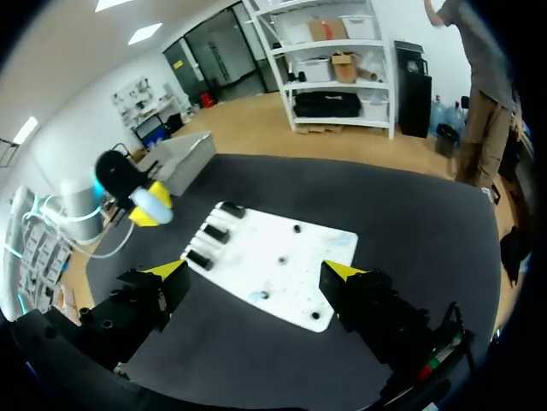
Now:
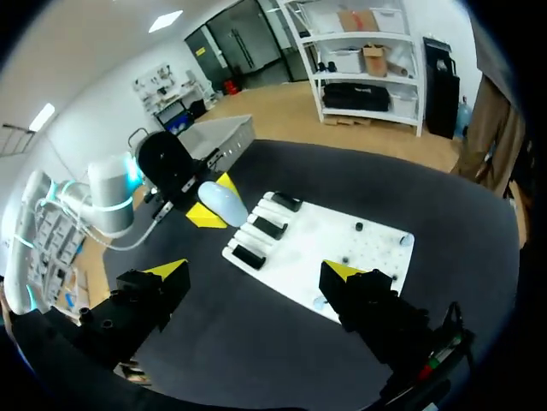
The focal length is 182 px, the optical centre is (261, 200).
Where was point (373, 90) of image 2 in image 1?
[344, 97]
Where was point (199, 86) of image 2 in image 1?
[176, 100]
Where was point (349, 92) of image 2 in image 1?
[320, 100]
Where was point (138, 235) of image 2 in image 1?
[115, 243]
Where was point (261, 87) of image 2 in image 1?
[236, 99]
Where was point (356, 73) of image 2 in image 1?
[326, 81]
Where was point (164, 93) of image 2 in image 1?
[142, 107]
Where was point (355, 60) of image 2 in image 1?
[324, 68]
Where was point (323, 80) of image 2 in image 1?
[294, 90]
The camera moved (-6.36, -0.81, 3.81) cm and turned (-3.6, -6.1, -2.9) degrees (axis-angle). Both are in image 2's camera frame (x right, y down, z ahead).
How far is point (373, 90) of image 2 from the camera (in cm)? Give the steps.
In image 1: (344, 97)
Lens distortion: too large to triangulate
Depth ≈ 133.6 cm
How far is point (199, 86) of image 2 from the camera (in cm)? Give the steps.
In image 1: (176, 100)
Lens distortion: too large to triangulate
Depth ≈ 382.7 cm
